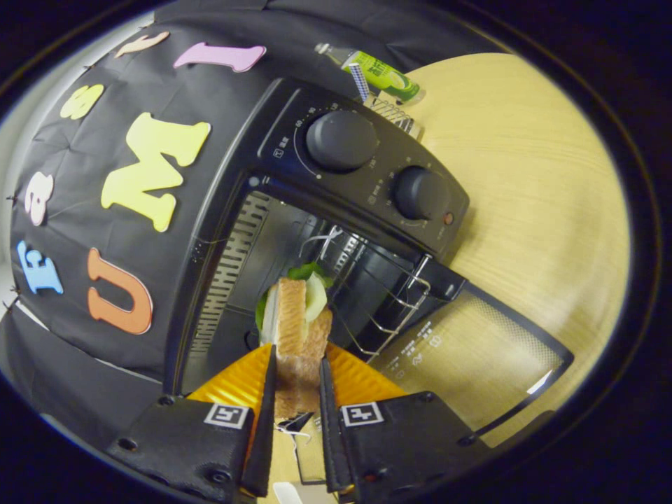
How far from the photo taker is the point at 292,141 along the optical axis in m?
0.100

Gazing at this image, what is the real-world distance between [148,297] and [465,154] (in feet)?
2.604

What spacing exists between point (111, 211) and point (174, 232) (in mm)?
248

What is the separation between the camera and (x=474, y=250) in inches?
6.95

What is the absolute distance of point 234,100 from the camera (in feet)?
1.405

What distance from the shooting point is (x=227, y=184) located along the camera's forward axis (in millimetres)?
103

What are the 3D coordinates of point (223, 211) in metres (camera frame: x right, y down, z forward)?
(-0.059, -0.026, 0.109)

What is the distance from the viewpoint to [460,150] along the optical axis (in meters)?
0.220

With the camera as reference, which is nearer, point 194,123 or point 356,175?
point 356,175

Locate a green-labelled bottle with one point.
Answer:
[379,70]

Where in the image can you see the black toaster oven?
(355, 204)

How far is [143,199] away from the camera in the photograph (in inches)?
16.68

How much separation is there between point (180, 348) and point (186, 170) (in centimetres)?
53.3

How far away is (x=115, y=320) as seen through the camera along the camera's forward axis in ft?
1.381

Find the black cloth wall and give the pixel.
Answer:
[89,231]

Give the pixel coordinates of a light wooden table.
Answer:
(529, 183)

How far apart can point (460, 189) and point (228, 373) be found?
8.40 inches

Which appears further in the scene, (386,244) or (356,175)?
(386,244)

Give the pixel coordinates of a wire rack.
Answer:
(387,302)

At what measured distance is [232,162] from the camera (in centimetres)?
9.8

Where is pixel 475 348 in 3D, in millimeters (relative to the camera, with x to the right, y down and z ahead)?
(114, 83, 134)

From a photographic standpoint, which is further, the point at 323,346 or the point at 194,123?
the point at 194,123
